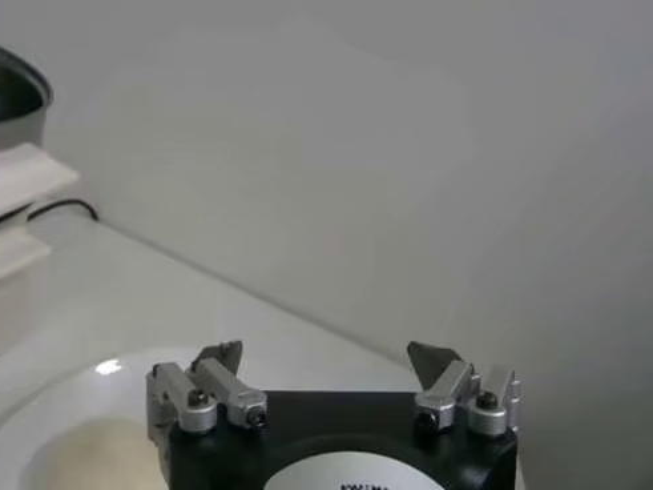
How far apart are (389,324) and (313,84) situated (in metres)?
0.296

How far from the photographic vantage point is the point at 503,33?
412 mm

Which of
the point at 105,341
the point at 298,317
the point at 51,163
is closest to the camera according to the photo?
the point at 51,163

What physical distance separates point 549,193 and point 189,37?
0.412 m

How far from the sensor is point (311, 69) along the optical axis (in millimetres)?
456

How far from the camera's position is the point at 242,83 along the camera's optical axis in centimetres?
48.0

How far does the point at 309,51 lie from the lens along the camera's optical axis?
449 mm

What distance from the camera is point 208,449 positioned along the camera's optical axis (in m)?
0.131

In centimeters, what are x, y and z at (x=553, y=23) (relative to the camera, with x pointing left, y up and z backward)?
(-20.1, 19.6, -40.0)

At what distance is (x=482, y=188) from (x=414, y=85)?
0.414 ft

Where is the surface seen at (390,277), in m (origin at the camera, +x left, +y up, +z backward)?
(-0.075, -0.039, -0.530)

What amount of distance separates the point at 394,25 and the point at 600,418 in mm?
501

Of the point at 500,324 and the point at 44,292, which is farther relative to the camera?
the point at 500,324

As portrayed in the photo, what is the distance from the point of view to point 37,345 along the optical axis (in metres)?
0.389

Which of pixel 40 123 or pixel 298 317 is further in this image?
pixel 298 317

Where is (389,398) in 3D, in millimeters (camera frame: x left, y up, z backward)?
(-22, -56, -160)

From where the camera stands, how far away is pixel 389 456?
0.129 meters

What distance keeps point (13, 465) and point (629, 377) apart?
59.3 centimetres

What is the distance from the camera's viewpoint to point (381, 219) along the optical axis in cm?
50.5

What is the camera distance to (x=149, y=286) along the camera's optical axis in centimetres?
51.6

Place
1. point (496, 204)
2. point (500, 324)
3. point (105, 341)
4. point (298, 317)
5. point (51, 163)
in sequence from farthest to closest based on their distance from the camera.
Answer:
1. point (298, 317)
2. point (500, 324)
3. point (496, 204)
4. point (105, 341)
5. point (51, 163)

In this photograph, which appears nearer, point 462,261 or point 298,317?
point 462,261

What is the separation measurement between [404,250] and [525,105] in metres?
0.191
